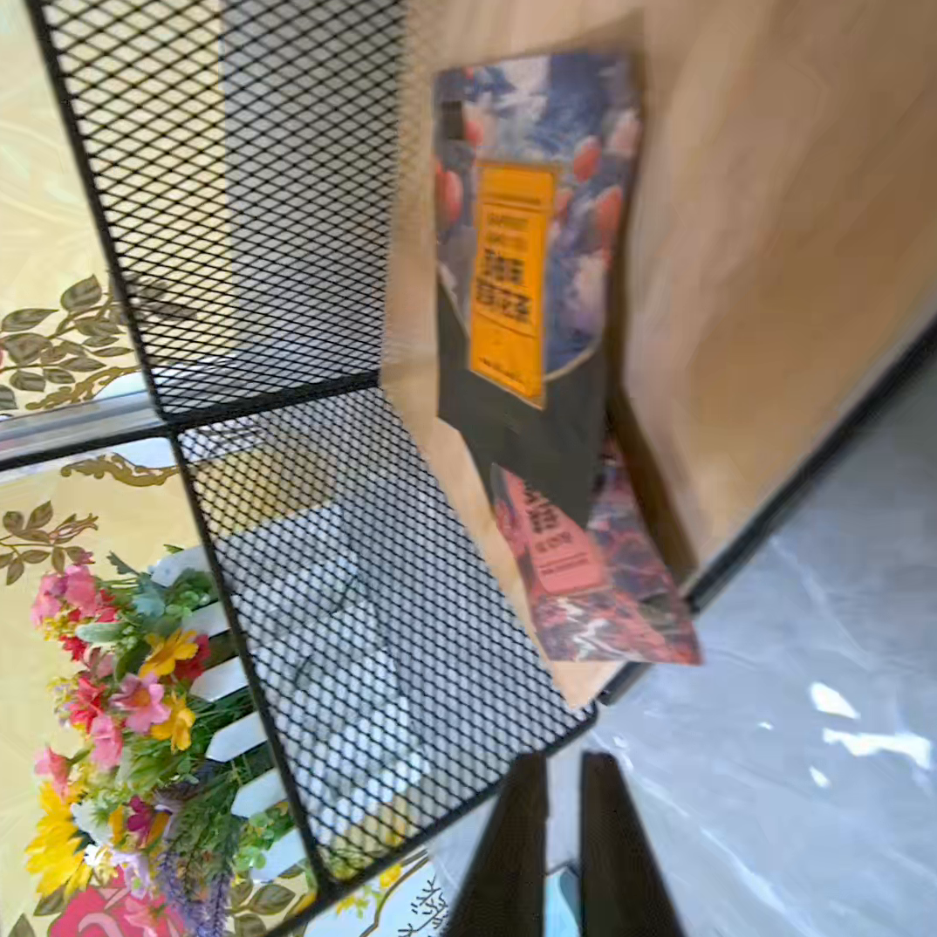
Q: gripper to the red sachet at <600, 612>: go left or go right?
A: Right.
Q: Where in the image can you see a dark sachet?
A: <529, 268>
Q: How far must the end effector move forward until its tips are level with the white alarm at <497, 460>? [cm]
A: I can't answer that: there isn't a white alarm in the photo.
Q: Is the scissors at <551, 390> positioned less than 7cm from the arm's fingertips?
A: I can't spot any scissors.
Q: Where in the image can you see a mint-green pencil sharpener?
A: I can't answer that: there isn't a mint-green pencil sharpener in the photo.
